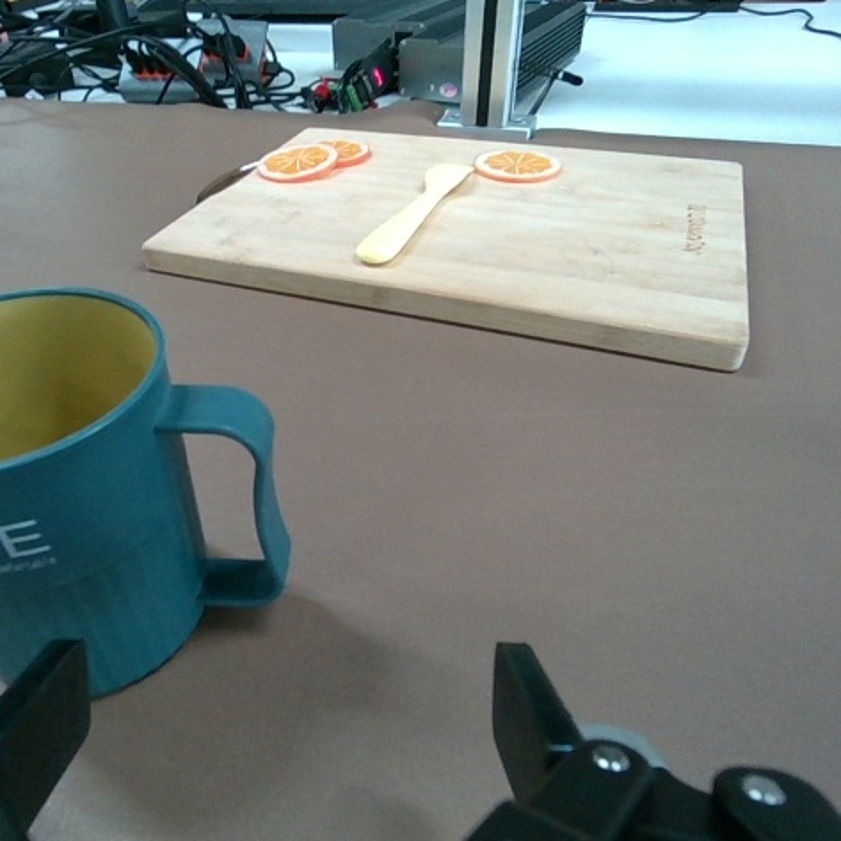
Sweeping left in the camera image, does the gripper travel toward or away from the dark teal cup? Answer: Toward.
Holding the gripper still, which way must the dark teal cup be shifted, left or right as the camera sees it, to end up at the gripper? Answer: Right.
